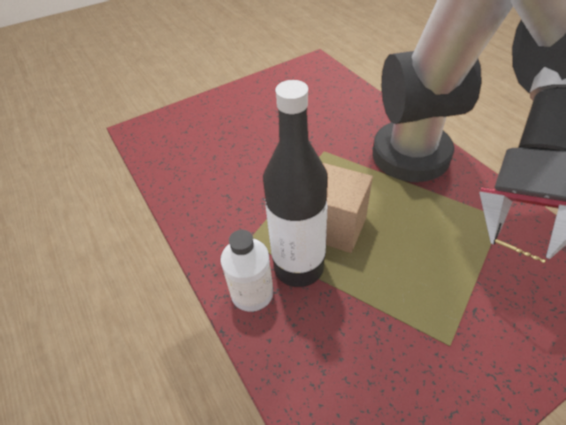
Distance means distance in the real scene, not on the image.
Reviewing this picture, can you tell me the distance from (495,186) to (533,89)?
0.394 feet

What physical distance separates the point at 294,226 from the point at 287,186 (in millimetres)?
60

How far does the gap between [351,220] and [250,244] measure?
0.157m

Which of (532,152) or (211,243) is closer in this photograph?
(532,152)

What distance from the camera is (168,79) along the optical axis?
8.396ft

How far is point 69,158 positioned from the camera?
211.6 cm

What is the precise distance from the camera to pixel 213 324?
56.8 cm

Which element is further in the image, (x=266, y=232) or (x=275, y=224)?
(x=266, y=232)

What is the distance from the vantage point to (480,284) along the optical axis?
0.586 metres

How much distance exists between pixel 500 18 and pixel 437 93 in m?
0.140

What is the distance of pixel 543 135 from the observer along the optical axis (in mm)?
461

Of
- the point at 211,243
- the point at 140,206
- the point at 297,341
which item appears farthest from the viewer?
the point at 140,206

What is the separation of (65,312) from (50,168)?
867mm

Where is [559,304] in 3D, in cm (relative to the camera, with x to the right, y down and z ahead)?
(37.4, 12.4, 56.1)

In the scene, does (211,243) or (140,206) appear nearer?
(211,243)

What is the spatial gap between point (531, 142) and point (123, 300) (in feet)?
4.815

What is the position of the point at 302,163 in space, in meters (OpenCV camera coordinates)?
(0.021, -0.052, 0.437)

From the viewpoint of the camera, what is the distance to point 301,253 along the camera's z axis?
53.1 centimetres

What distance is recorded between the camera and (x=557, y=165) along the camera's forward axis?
0.451 metres

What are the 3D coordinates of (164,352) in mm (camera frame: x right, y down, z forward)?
(-409, 482, 1424)

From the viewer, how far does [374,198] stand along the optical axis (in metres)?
0.698

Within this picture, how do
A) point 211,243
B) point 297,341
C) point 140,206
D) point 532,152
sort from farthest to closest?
point 140,206
point 211,243
point 297,341
point 532,152

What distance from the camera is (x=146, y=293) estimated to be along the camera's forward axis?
1580 mm
